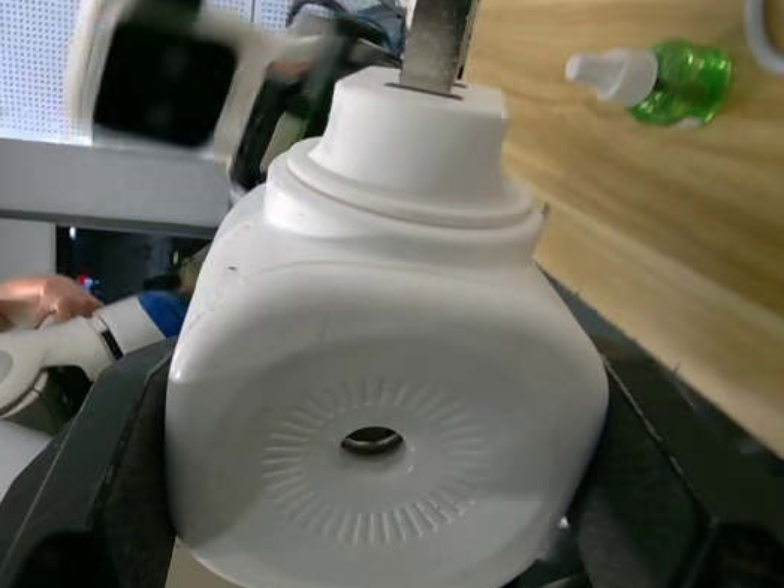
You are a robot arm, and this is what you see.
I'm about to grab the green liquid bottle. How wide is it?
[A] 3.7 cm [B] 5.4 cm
[A] 3.7 cm
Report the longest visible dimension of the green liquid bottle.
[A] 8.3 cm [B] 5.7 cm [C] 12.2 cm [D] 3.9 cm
[A] 8.3 cm
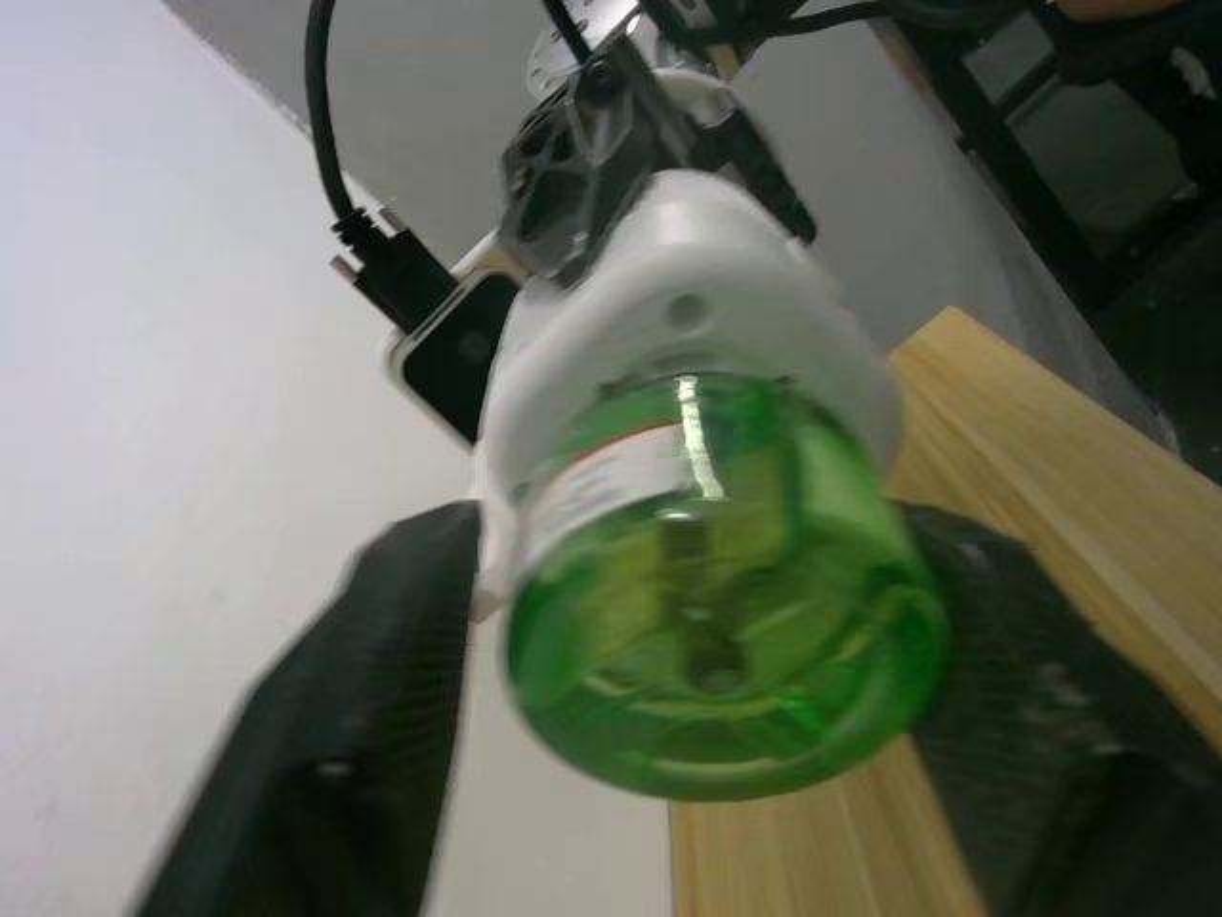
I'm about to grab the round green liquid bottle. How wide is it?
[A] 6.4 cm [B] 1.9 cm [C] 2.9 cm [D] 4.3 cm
[D] 4.3 cm
